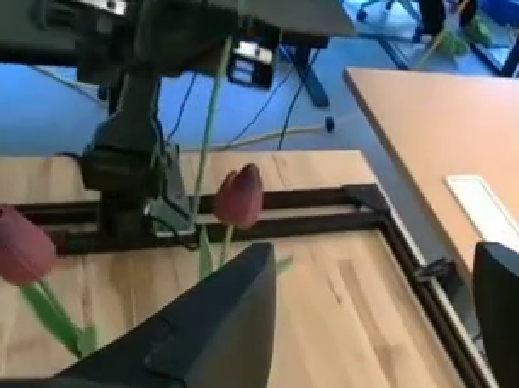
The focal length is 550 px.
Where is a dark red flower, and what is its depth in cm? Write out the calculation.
Location: (239, 198)
Opposite edges: (219, 191), (261, 198)
Apparent size = sqrt((261 - 219)^2 + (198 - 191)^2) = 43 px
Real size: about 3.1 cm
Depth = focal length * real size / apparent size = 550 * 3.1 / 43 = 39.7 cm
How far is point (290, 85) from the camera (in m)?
2.845
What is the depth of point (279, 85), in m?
2.823
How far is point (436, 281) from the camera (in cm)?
77.4
